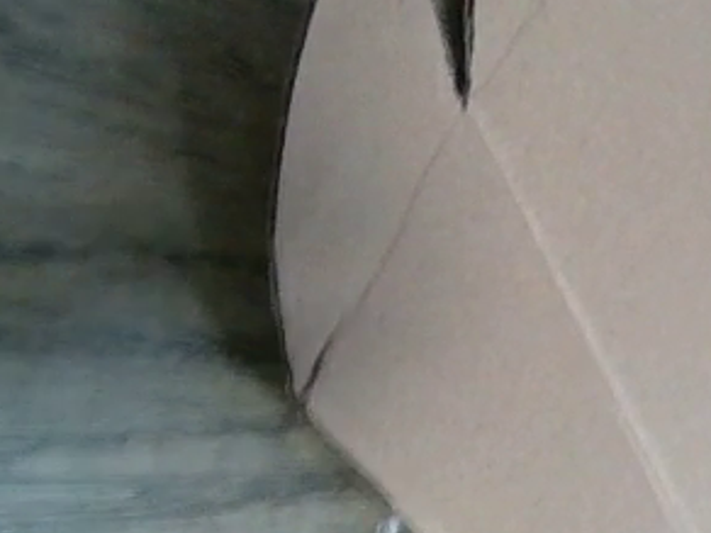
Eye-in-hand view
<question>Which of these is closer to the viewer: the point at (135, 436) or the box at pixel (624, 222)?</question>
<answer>the point at (135, 436)</answer>
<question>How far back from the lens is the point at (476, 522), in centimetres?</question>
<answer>14.9 centimetres</answer>
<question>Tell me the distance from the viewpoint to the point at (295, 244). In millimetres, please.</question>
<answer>102 millimetres</answer>
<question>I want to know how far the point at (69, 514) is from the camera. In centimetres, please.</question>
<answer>9.7 centimetres</answer>
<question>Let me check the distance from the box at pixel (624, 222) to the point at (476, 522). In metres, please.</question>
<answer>0.063 metres</answer>
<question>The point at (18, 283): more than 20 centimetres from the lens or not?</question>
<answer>no</answer>
